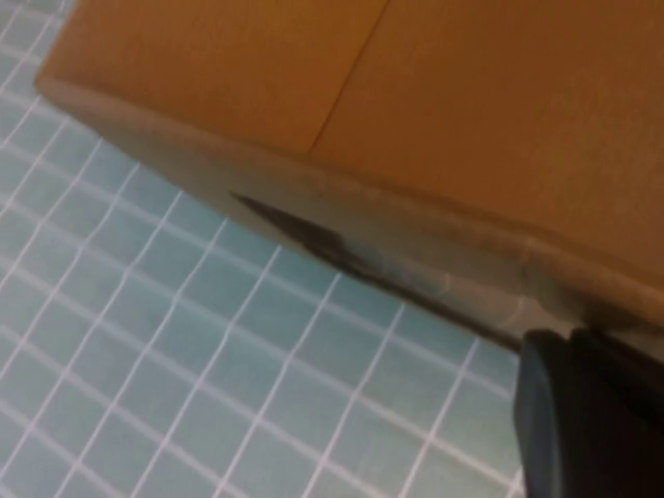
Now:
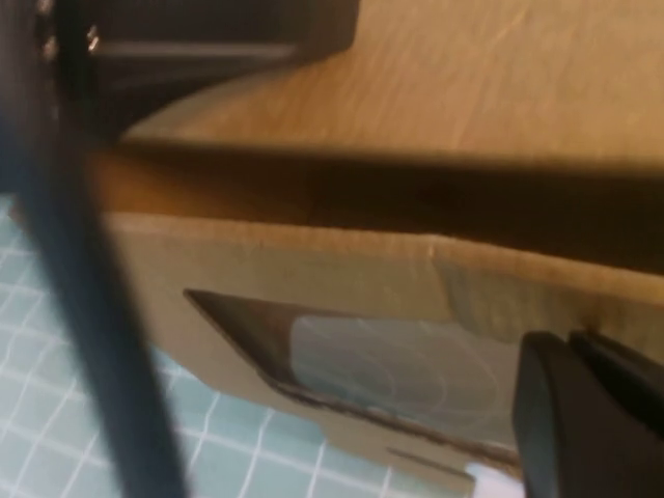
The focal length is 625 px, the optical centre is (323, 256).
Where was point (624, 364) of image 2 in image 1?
on the gripper
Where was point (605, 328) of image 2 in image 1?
moved
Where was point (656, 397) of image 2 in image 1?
on the gripper
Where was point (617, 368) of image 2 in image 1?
on the gripper
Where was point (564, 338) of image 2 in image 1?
on the gripper
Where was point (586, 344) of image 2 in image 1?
on the gripper
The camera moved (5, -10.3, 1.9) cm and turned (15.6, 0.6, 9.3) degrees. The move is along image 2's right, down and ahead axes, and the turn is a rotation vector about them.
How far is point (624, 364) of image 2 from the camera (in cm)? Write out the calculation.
In image 1: it moves with the camera, so can't triangulate
Depth by eye ≈ 9.3 cm
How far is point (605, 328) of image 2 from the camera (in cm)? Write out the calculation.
In image 1: it moved, so can't triangulate
Depth by eye ≈ 11.0 cm
